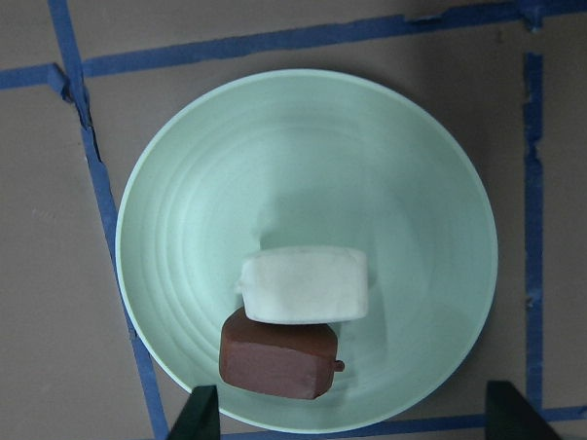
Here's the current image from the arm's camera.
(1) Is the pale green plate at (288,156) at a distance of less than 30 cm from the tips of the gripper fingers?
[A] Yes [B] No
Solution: A
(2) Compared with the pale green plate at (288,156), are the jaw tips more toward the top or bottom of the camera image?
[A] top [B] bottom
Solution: B
